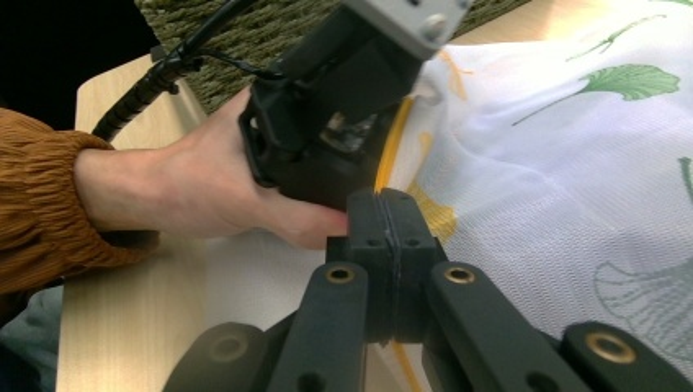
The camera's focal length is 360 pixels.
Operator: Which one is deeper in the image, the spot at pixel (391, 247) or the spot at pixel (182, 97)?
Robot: the spot at pixel (182, 97)
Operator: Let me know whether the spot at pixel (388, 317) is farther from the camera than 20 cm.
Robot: no
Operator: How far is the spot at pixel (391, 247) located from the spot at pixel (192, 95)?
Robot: 36.1 cm
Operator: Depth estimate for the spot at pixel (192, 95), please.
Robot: 37.5 cm
